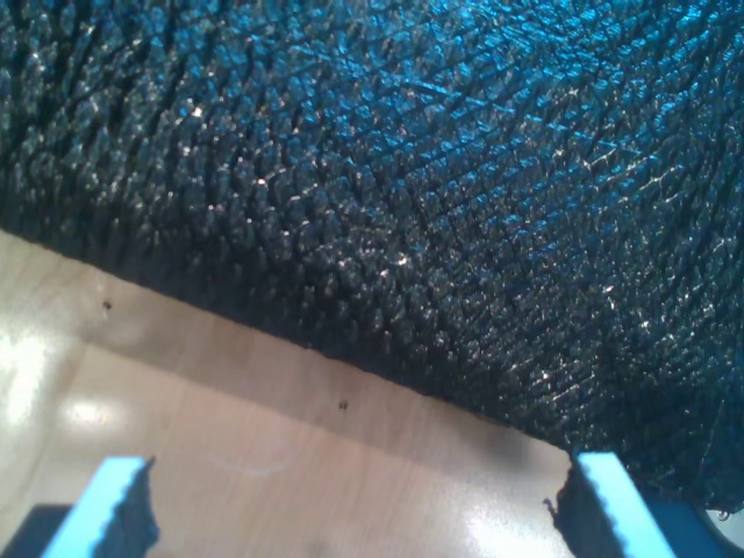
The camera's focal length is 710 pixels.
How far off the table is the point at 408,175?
approximately 9.6 centimetres
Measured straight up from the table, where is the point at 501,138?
approximately 9.5 centimetres
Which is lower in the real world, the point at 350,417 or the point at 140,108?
the point at 350,417
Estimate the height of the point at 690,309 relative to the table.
approximately 9.8 centimetres
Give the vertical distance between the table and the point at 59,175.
approximately 9.1 centimetres
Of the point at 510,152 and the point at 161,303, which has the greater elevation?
the point at 510,152
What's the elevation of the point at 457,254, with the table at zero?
approximately 9.7 centimetres
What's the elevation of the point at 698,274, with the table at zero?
approximately 9.7 centimetres
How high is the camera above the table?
approximately 31.9 centimetres
